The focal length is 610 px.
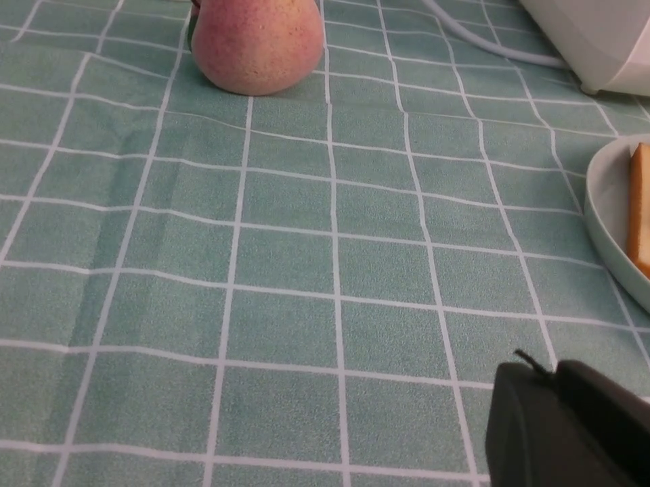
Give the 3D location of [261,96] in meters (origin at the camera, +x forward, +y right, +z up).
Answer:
(0.350, -0.037, 0.084)

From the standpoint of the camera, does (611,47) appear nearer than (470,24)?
Yes

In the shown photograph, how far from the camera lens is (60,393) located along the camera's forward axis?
19.8cm

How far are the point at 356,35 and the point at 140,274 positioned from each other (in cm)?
27.2

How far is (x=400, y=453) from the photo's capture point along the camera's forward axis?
215 millimetres

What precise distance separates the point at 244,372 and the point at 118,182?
112 millimetres

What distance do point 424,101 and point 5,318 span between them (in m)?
0.279

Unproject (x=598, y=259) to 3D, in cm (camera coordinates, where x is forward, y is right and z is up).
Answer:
(31.8, 13.9, -0.8)

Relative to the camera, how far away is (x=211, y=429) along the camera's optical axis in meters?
0.202

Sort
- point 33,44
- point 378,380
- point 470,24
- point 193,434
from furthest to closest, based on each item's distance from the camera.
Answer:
point 470,24
point 33,44
point 378,380
point 193,434

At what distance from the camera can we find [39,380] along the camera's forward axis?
0.199m

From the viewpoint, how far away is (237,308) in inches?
9.48

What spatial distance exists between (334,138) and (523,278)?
4.90 inches

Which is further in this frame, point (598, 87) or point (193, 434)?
point (598, 87)

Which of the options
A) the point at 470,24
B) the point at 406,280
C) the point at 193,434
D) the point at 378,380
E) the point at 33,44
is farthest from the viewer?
the point at 470,24

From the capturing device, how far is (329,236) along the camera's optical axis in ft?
0.930

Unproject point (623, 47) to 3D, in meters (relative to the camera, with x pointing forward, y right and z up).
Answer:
(0.402, 0.191, 0.126)

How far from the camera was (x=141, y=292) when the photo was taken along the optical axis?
0.234m

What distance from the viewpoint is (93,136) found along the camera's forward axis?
29.3 centimetres

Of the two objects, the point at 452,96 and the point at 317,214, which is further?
the point at 452,96

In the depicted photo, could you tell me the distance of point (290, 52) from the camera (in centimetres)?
32.4

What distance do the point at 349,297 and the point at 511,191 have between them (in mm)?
136

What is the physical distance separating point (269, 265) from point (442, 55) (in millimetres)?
258
